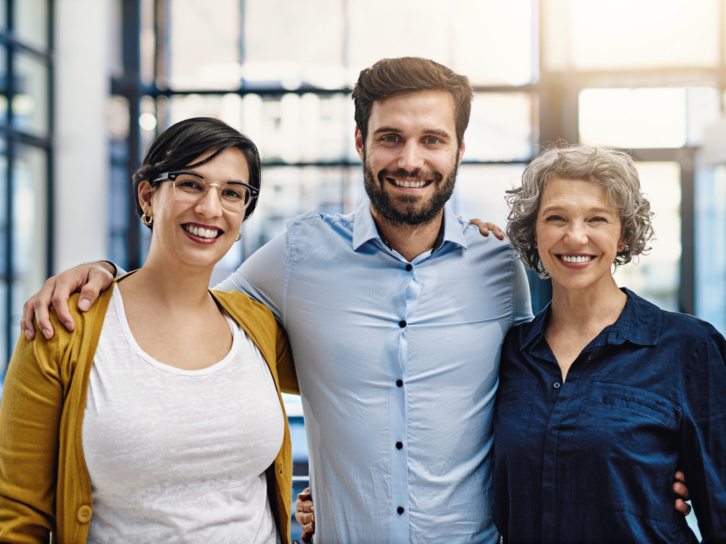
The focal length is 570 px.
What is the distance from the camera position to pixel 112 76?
19.0 feet

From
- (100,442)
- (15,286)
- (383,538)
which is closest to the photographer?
(100,442)

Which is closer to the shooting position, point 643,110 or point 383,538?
point 383,538

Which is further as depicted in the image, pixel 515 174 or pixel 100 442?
pixel 515 174

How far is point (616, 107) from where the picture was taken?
5.29 m

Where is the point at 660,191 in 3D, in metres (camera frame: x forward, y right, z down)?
(5.38, 2.82, -0.76)

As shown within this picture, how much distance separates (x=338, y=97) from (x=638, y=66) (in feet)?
9.21

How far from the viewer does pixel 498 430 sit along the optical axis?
4.81 ft

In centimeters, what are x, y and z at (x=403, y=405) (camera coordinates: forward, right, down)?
(155, 11, 36)

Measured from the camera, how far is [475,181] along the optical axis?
5.26 meters

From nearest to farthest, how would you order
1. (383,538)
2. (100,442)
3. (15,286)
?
(100,442), (383,538), (15,286)

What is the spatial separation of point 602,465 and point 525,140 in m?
4.46

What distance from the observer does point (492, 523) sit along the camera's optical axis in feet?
5.03

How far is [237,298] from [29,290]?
496 cm

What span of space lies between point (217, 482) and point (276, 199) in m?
4.39

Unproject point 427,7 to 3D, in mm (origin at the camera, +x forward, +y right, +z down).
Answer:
(5477, 620, -2551)

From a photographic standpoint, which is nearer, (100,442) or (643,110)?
(100,442)

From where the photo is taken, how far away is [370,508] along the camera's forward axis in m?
1.53

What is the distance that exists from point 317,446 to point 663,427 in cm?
90

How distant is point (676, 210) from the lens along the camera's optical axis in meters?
5.43

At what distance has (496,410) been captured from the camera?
1.52 meters

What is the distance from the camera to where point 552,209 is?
1478 millimetres

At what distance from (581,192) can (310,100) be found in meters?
4.41
